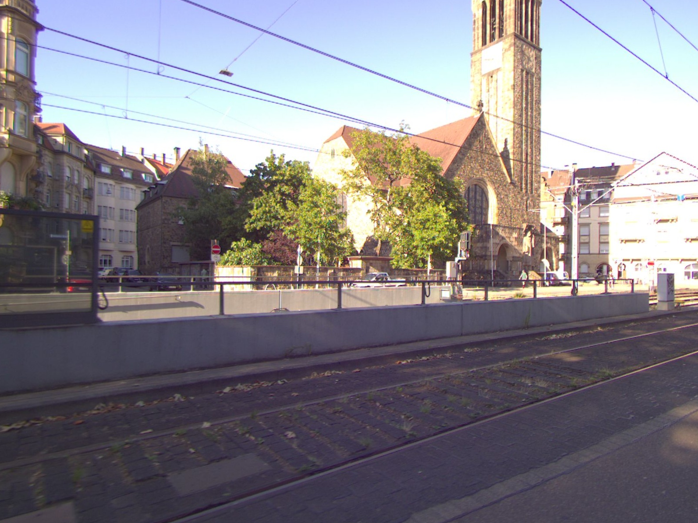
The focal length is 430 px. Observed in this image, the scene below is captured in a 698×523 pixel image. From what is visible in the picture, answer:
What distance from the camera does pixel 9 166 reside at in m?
26.6

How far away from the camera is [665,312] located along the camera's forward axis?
13.5m

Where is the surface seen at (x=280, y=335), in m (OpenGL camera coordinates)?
(-1.00, -1.04, -6.32)

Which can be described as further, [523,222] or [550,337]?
[523,222]

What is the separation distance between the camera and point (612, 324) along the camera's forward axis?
35.1 ft

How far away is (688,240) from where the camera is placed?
260ft

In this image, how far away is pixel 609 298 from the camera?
518 inches

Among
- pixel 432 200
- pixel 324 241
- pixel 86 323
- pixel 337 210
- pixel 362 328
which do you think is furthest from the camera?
pixel 432 200

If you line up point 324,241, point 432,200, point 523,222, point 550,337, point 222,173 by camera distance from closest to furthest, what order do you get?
point 550,337 → point 324,241 → point 432,200 → point 222,173 → point 523,222

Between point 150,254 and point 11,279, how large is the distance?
1968 inches

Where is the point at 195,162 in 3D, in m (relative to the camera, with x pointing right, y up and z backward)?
(-16.55, 10.25, -46.78)

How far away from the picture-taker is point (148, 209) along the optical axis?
5147 centimetres

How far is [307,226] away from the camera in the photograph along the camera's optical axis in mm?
27253

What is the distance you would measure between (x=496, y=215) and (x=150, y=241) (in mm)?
42623

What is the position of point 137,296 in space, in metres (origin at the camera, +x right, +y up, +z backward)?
(-6.10, -0.99, -12.46)

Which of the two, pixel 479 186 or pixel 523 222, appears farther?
pixel 523 222

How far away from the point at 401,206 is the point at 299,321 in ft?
111

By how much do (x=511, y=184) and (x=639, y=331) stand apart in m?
52.5

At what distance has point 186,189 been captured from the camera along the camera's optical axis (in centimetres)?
4649

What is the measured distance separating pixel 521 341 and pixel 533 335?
33.3 inches

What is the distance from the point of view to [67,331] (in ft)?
15.6

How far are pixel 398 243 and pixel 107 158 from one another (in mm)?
58515
